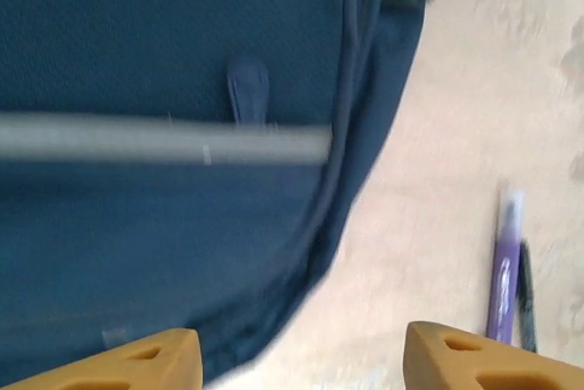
- the purple pen at 504,274 sideways distance from gripper (cm; count right as positive): 15
- tool tip to the thin black pen at 526,298 along axis (cm): 20
- camera depth of the purple pen at 504,274 (cm): 33
- lateral move to align with the thin black pen at 526,298 (cm; positive means right): 17
